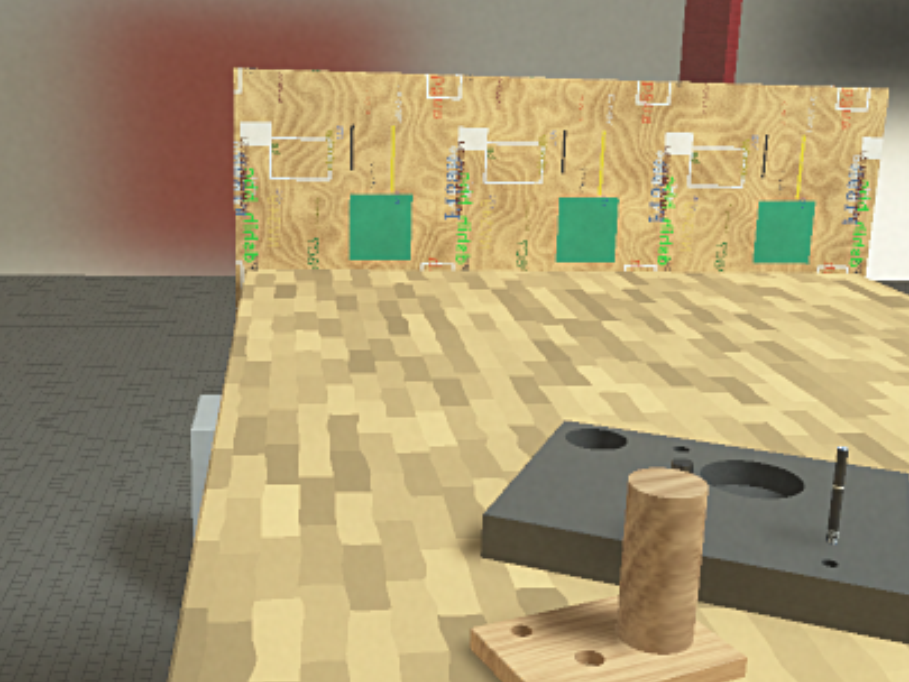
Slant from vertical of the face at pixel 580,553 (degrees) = 0°
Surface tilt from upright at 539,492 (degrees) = 90°
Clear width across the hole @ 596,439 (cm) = 3.6 cm
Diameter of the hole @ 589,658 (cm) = 1.2 cm
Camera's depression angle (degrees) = 15°
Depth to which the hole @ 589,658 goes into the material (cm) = 0.6 cm
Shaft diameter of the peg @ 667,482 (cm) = 3.1 cm
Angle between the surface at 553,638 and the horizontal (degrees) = 0°
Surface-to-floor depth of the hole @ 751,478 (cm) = 1.5 cm
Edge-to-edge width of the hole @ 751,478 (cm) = 5.3 cm
